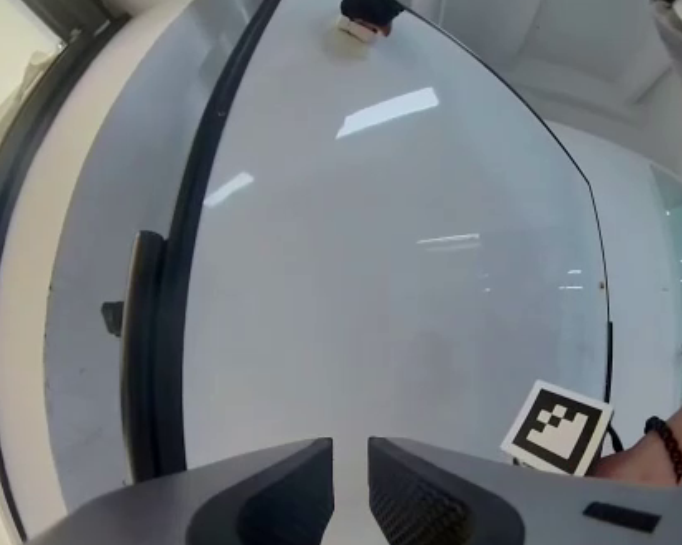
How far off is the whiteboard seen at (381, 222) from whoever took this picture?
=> Depth: 24.4cm.
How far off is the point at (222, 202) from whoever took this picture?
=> Depth: 18.7cm.
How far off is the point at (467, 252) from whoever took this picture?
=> Depth: 29.3cm.
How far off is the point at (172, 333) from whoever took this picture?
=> Depth: 15.2cm.
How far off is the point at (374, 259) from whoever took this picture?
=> Depth: 23.3cm.
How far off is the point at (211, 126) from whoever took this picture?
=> Depth: 19.3cm.
